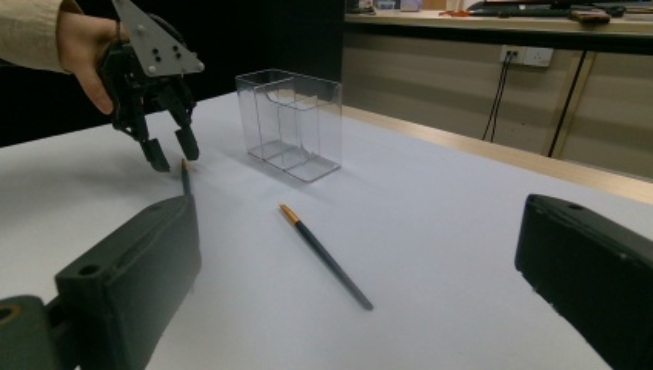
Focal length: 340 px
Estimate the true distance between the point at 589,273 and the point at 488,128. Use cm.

153.1

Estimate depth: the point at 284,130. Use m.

0.366

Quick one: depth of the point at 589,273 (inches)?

2.5

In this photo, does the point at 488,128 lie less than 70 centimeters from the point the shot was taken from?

no

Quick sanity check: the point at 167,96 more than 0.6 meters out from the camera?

no

